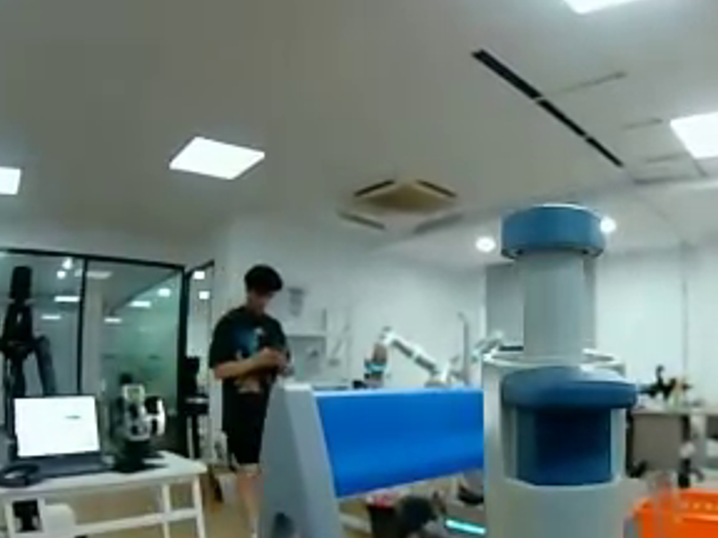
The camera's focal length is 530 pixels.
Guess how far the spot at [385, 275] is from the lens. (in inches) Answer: about 238.1in
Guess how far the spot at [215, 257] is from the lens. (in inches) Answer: about 212.1in
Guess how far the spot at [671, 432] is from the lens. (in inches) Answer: about 132.2in
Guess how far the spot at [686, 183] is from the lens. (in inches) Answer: about 138.9in
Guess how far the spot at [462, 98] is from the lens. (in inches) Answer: about 118.3in
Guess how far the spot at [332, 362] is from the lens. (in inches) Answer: about 212.9in
